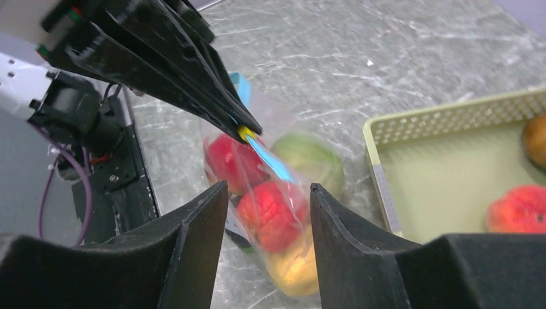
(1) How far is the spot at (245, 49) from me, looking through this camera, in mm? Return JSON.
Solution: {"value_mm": 559}
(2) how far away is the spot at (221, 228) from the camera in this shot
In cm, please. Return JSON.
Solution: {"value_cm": 13.4}
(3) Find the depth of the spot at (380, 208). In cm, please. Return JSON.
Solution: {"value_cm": 39.5}
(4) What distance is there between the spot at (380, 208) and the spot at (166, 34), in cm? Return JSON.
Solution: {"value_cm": 35.0}
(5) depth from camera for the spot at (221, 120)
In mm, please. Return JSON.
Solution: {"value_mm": 194}
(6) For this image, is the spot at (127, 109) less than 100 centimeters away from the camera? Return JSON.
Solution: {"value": true}
